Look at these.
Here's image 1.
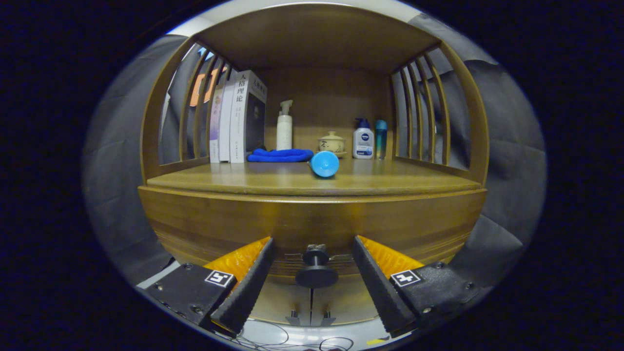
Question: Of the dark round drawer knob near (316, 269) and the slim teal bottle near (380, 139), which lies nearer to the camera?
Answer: the dark round drawer knob

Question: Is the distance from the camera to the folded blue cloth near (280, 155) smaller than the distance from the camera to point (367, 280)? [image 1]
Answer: nope

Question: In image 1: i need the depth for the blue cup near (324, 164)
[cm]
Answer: 17.7 cm

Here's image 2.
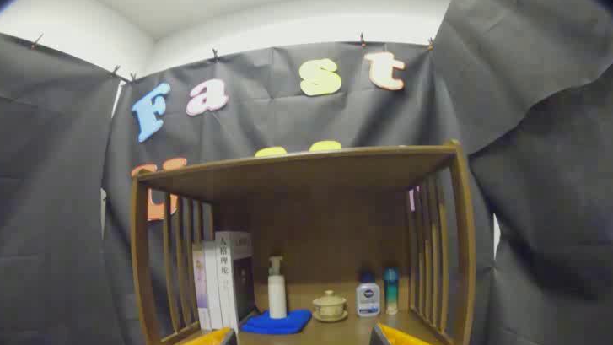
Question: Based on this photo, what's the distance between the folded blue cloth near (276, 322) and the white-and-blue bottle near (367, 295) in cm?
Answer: 25.1 cm

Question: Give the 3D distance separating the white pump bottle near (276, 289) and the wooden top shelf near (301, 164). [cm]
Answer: 42.4 cm

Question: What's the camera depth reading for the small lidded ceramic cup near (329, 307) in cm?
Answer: 60.4 cm

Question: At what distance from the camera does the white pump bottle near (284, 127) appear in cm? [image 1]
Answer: 41.3 cm

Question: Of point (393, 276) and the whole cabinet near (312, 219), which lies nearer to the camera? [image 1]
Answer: point (393, 276)

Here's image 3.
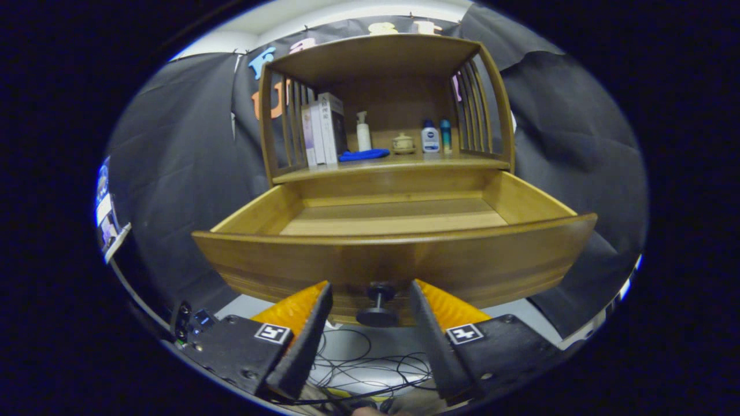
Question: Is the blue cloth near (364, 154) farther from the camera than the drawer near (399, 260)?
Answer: yep

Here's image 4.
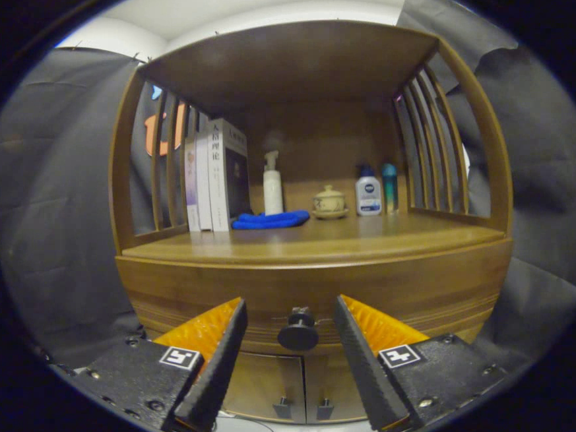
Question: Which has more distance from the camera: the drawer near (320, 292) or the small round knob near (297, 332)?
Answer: the drawer

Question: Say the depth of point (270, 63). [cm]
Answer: 32.4 cm

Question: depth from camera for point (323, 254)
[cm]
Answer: 20.8 cm

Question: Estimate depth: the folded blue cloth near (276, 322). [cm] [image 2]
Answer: 57.5 cm

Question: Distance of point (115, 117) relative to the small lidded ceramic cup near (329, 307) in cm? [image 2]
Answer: 166.1 cm

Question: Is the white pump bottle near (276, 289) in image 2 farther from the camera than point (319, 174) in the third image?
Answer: yep

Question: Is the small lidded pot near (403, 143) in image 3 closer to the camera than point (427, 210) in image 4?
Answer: nope

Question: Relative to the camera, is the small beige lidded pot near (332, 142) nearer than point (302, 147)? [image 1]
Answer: yep

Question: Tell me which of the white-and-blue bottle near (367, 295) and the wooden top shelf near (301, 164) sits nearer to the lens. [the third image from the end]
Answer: the wooden top shelf

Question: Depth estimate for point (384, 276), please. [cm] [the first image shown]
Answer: 7.2 cm

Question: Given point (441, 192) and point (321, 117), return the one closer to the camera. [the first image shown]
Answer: point (441, 192)

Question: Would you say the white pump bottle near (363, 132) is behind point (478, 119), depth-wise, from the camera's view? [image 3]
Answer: yep

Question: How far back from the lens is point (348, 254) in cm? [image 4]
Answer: 19.9 cm

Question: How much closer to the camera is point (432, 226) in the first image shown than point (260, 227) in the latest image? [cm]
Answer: 30.9 cm

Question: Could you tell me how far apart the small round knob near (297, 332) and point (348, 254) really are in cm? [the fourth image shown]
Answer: 9.7 cm

